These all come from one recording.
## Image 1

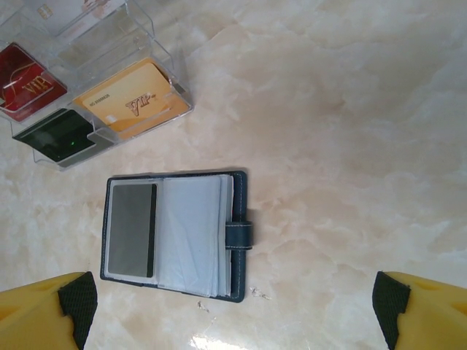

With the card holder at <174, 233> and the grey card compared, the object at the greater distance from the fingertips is the grey card.
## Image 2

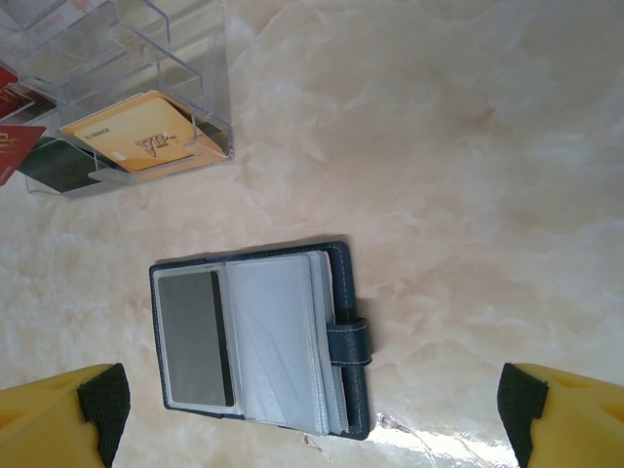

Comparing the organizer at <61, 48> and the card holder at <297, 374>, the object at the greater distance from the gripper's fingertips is the organizer.
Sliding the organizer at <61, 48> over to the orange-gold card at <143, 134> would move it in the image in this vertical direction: down.
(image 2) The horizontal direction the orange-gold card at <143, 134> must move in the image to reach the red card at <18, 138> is left.
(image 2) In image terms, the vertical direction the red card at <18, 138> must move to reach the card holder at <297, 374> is down.
